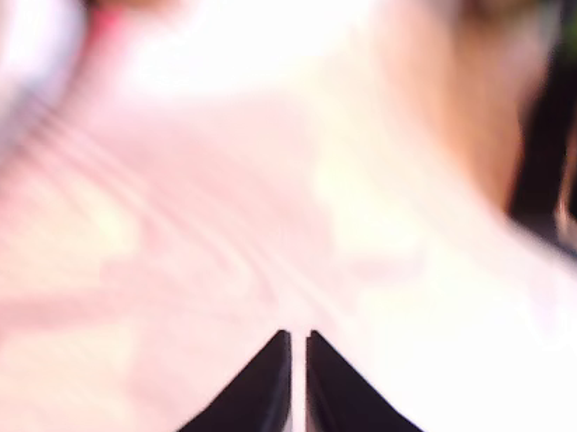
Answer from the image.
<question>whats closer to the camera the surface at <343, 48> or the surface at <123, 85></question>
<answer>the surface at <123, 85></answer>
